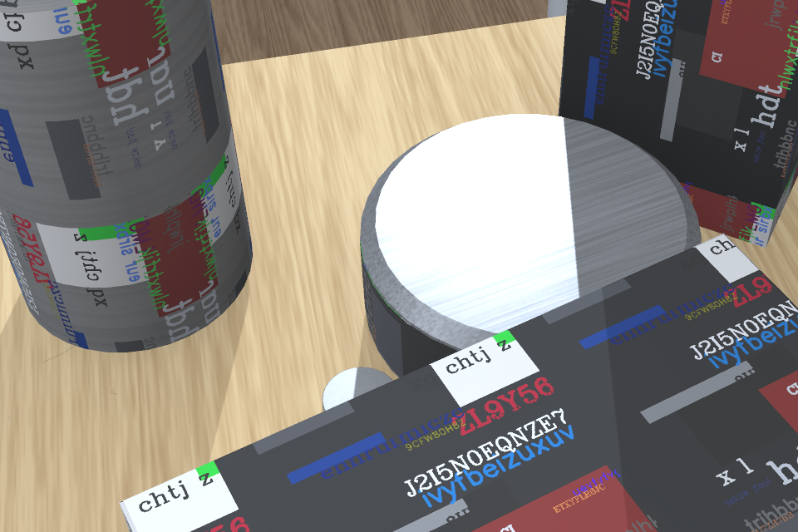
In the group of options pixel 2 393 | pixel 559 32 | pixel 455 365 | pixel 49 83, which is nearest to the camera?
pixel 455 365

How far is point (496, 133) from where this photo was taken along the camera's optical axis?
13.34 inches

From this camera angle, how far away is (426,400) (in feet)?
0.779

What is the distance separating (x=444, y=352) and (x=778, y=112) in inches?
4.14

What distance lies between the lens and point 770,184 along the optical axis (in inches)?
13.32

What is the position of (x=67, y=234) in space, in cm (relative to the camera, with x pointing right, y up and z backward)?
(-7.7, 0.7, -29.8)

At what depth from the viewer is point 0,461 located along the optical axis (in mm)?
316

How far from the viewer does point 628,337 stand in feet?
0.807

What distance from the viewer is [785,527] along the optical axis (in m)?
0.217

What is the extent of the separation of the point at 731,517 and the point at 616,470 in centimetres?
2.1

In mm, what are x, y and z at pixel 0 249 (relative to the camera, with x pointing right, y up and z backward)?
(-113, 5, -364)

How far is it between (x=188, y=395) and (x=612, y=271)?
0.367ft

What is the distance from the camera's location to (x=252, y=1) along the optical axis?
201.5cm

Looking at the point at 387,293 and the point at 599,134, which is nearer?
the point at 387,293

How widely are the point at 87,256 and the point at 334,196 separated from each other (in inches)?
3.62

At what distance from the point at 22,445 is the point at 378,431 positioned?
0.411 feet

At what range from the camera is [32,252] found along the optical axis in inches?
12.13

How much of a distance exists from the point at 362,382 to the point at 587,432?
0.104m

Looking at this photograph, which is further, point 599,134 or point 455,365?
point 599,134

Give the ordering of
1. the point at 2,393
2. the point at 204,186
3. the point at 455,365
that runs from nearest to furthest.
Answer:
the point at 455,365 → the point at 204,186 → the point at 2,393

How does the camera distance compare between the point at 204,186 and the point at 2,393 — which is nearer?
the point at 204,186

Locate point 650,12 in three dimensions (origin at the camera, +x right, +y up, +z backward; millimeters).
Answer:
(63, 63, -319)

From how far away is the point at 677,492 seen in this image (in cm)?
22.3
